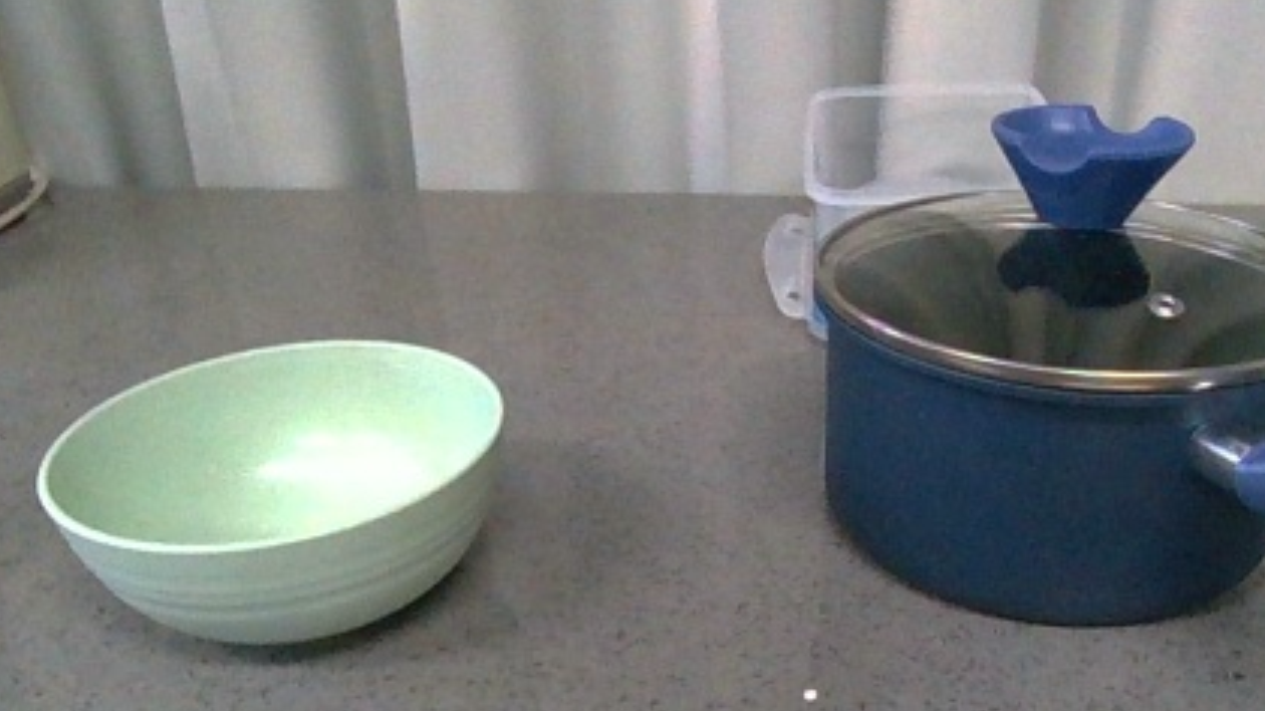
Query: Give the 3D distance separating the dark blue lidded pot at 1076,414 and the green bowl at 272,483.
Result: Around 27.9 centimetres.
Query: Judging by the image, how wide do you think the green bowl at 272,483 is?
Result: Close to 11.7 centimetres.
